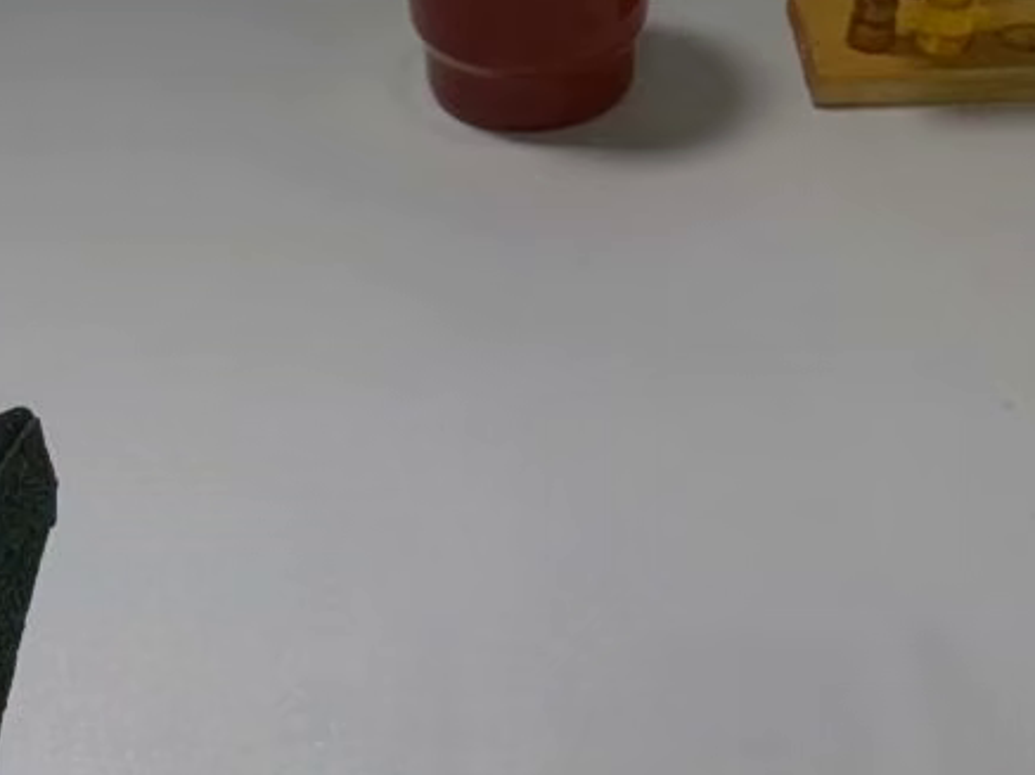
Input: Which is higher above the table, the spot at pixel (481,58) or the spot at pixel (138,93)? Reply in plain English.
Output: It's the spot at pixel (481,58).
